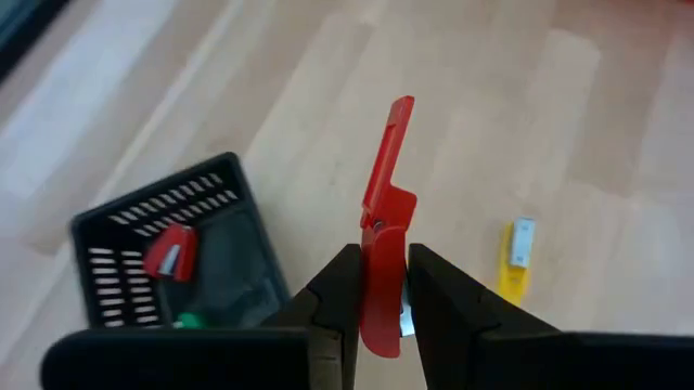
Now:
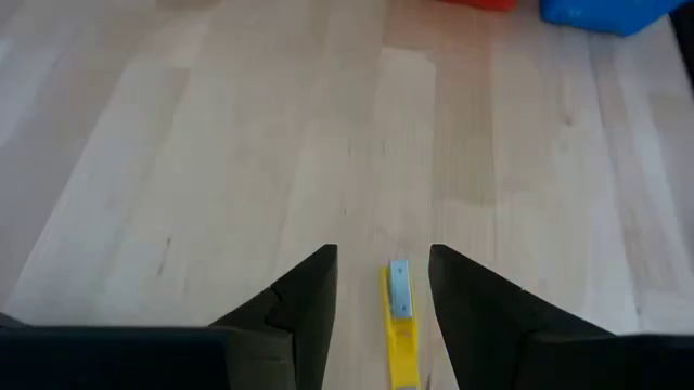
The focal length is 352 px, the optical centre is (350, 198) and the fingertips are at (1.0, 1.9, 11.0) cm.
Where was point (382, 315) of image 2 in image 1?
[497, 262]
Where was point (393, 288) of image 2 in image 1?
[513, 241]
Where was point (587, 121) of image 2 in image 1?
out of view
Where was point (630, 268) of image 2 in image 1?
out of view
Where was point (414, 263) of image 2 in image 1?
[539, 225]
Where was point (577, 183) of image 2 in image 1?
out of view
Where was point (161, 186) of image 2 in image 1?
[338, 122]
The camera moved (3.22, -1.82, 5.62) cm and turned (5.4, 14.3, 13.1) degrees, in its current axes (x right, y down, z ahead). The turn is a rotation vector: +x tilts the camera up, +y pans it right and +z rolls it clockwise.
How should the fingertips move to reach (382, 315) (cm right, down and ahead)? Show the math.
Match in image 1: (497, 262)
Lens distortion: small
Without the rotation = (497, 262) rotated by (-5.4, -14.3, -13.1) degrees = (417, 267)
Shift in y = 267 - 315 = -48 px
Pixels from centre = 267 - 198 = 69 px
Depth = (focal length * move down - pixels from centre * move ahead) / shift = (352 * (-1.82) - 69 * 5.62) / (-48) = (-640.64 - 387.78) / (-48) = -1028.42 / (-48) = 21.4 cm
Right of the camera = (x - centre x) * depth / focal length = (382 - 350) * 21.4 / 352 = 1.9 cm
Down from the camera = (y - centre y) * depth / focal length = (315 - 198) * 21.4 / 352 = 7.1 cm
Offset = (right, down, depth) - fingertips = (1.9, 7.1, 21.4) - (1.0, 1.9, 11.0) = (0.9, 5.2, 10.4) cm
Between the fingers? no
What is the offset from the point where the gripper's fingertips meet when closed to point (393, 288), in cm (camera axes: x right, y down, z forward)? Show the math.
Match in image 1: (513, 241)
Lens distortion: small
Without the rotation = (513, 241) rotated by (-5.4, -14.3, -13.1) degrees = (426, 244)
Shift in y = 244 - 288 = -44 px
Pixels from centre = 244 - 198 = 46 px
Depth = (focal length * move down - pixels from centre * move ahead) / shift = (352 * (-1.82) - 46 * 5.62) / (-44) = (-640.64 - 258.52) / (-44) = -899.16 / (-44) = 20.4 cm
Right of the camera = (x - centre x) * depth / focal length = (393 - 350) * 20.4 / 352 = 2.5 cm
Down from the camera = (y - centre y) * depth / focal length = (288 - 198) * 20.4 / 352 = 5.2 cm
Offset = (right, down, depth) - fingertips = (2.5, 5.2, 20.4) - (1.0, 1.9, 11.0) = (1.5, 3.3, 9.4) cm
Between the fingers? no
